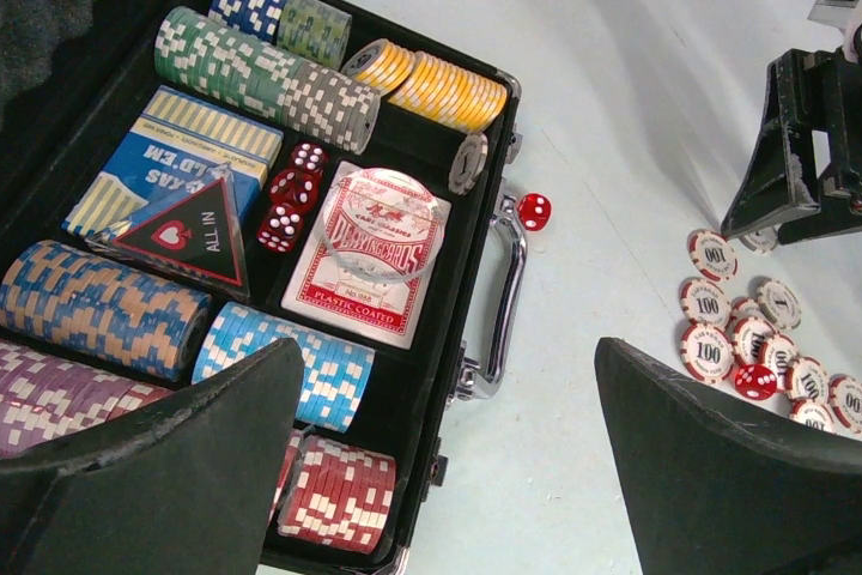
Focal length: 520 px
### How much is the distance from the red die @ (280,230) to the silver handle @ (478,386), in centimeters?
12.3cm.

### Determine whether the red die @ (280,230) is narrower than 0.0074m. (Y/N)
N.

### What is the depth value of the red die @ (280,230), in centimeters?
24.9cm.

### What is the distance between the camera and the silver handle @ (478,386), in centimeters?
25.4cm.

